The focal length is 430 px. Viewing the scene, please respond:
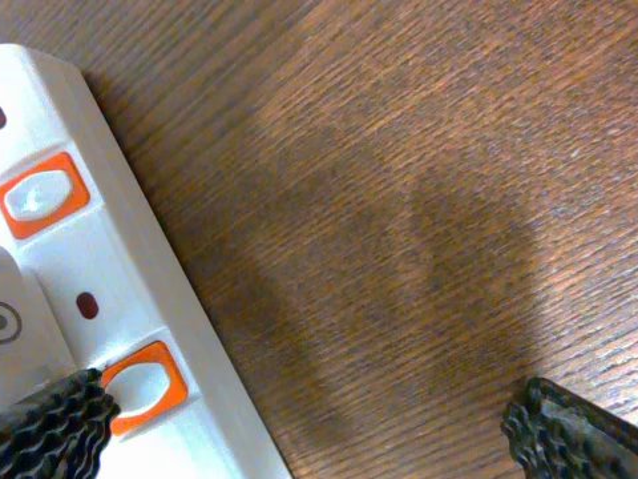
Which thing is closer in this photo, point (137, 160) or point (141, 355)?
point (141, 355)

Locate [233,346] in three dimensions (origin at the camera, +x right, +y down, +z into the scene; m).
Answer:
(-0.024, 0.030, 0.121)

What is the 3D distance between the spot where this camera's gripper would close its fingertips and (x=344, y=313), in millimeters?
24

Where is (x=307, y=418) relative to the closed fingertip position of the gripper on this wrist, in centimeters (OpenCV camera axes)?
(-0.2, 1.3, 2.0)

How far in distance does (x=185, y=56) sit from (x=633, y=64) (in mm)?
109

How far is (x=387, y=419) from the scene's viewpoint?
10.9cm

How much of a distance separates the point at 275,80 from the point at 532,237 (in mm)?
75

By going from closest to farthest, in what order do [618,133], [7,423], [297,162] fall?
[7,423] → [618,133] → [297,162]

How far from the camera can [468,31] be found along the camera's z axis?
0.324 ft

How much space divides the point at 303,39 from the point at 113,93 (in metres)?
0.061

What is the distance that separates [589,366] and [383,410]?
0.048 m

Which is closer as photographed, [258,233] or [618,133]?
[618,133]

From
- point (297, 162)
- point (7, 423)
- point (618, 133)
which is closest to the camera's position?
point (7, 423)

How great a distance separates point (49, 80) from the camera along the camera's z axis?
0.115 meters

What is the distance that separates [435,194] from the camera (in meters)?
0.103

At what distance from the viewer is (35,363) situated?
8.7cm

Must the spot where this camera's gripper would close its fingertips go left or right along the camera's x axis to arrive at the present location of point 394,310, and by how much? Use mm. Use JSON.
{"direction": "right", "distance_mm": 20}

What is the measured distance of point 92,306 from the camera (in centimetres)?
10.3

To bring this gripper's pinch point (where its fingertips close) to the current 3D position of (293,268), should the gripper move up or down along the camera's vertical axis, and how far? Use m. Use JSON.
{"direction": "up", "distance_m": 0.027}

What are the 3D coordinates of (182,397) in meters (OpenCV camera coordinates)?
(-0.032, 0.037, 0.101)

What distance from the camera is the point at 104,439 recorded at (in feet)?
0.311

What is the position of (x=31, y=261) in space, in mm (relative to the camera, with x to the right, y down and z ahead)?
(-71, 5, 106)

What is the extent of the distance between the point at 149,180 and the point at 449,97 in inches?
3.38

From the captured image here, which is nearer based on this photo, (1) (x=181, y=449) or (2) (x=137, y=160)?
(1) (x=181, y=449)

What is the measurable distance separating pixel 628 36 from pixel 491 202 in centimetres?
4.3

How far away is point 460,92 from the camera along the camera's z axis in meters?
0.100

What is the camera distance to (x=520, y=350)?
3.88 inches
